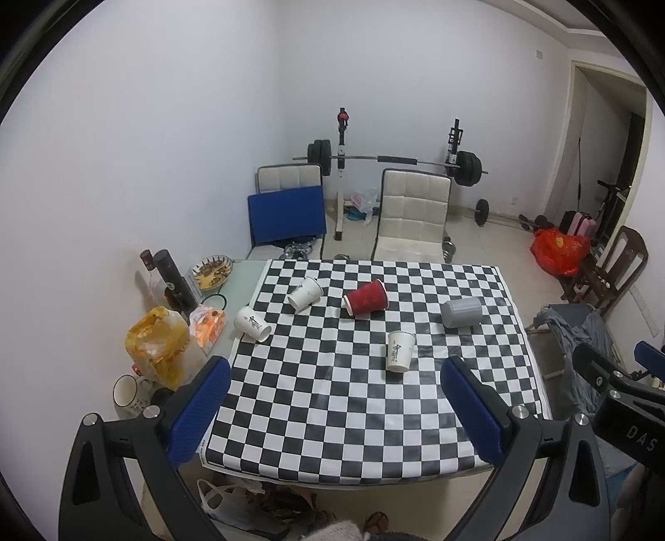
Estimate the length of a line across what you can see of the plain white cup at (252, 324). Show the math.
Physical span: about 10.8 cm
Endpoints: (237, 313), (268, 336)
Span in pixels = sqrt((268 - 237)^2 + (336 - 313)^2) = 39 px
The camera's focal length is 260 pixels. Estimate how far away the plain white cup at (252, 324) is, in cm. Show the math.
Depth = focal length * physical span / span in pixels = 260 * 10.8 / 39 = 72.0 cm
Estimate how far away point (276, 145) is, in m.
1.755
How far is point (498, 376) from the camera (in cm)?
57.1
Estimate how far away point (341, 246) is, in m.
2.191
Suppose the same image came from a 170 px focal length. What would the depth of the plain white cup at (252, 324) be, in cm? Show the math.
Depth = focal length * physical span / span in pixels = 170 * 10.8 / 39 = 47.1 cm
